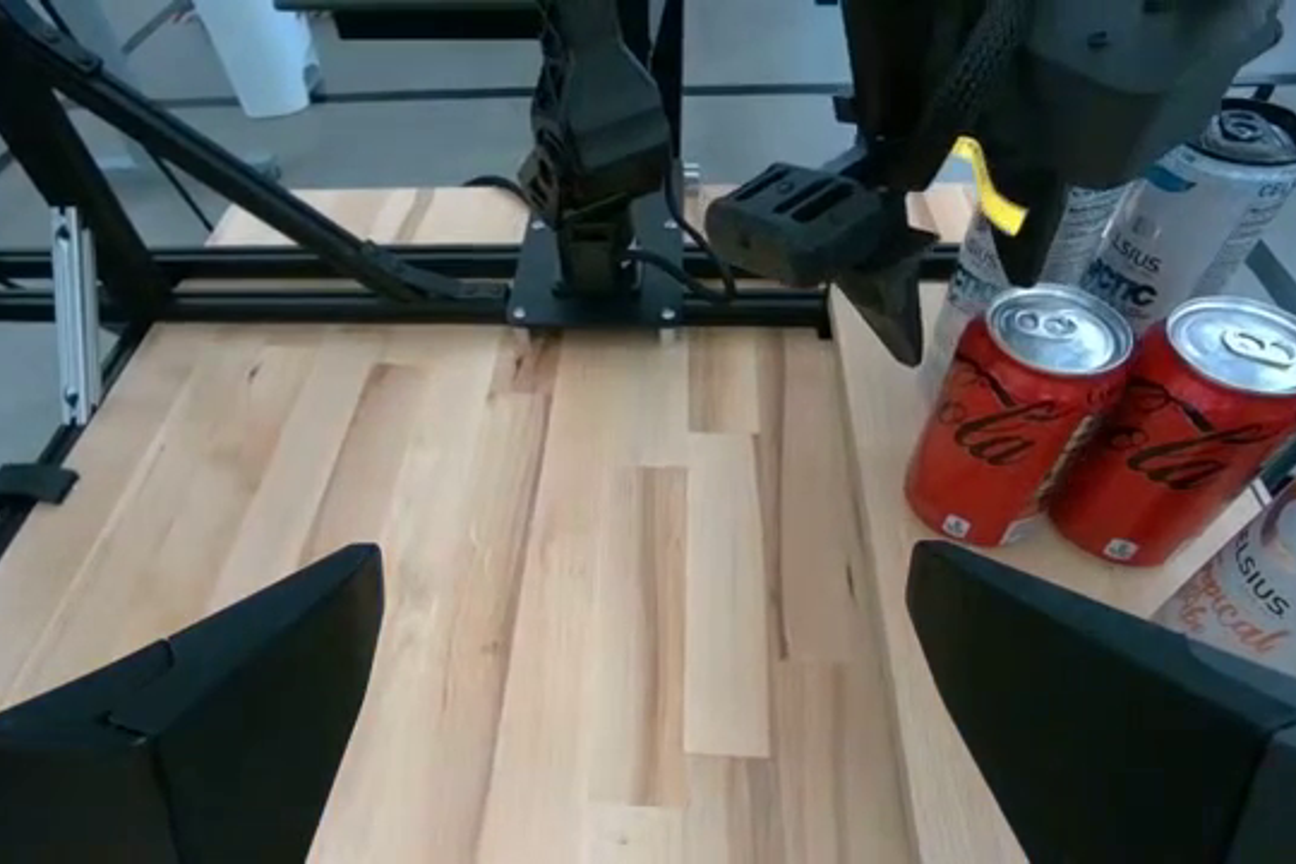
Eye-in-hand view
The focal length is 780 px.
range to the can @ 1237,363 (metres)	0.292
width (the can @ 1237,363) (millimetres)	64
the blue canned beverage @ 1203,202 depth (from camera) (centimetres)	33.5
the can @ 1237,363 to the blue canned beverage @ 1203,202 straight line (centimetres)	8.9
